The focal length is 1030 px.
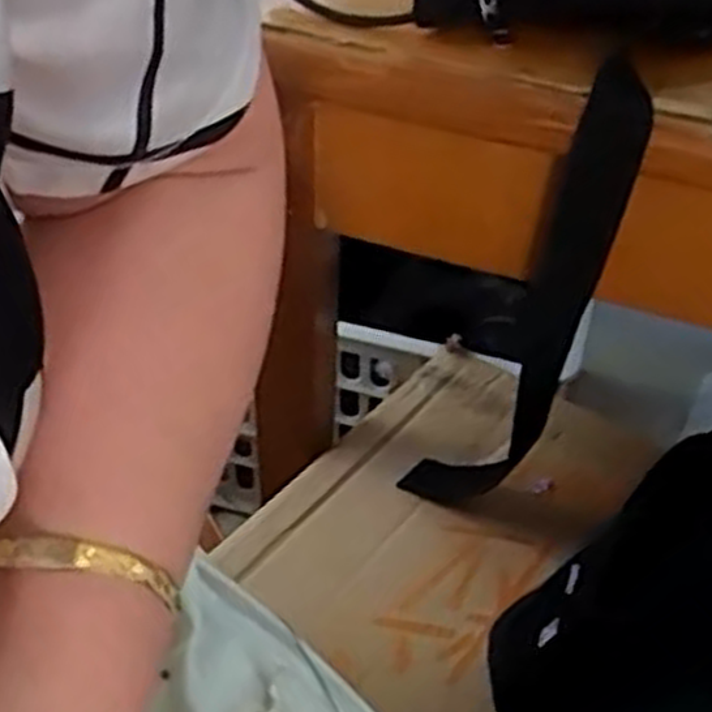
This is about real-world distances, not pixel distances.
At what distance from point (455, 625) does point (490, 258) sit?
209mm

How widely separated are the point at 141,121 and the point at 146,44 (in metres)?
0.023

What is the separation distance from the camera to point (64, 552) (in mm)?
270

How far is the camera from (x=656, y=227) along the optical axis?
18.74 inches

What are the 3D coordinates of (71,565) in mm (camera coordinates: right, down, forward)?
(-73, 54, 268)

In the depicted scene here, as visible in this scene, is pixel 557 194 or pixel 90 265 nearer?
pixel 90 265

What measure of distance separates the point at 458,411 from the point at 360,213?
218mm

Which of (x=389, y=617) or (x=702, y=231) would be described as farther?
(x=389, y=617)

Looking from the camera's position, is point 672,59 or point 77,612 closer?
point 77,612

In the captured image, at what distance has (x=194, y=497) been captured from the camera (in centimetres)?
29.4

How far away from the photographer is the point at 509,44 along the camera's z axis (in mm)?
474

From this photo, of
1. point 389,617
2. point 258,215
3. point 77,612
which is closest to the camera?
point 77,612

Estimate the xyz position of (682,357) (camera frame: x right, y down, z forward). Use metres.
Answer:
(0.344, 0.002, 1.067)

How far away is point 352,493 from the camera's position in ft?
2.167

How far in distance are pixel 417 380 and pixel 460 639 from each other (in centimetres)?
22.2

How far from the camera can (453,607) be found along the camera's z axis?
586mm

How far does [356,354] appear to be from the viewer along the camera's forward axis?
819 millimetres

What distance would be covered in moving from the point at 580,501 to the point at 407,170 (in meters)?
0.245

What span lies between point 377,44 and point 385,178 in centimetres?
6.6

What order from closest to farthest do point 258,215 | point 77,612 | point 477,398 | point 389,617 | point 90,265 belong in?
point 77,612 < point 90,265 < point 258,215 < point 389,617 < point 477,398

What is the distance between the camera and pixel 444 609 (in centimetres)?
58.6

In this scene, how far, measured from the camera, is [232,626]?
1.340 feet

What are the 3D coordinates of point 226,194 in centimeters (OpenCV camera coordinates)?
(-4.1, -5.1, 32.6)
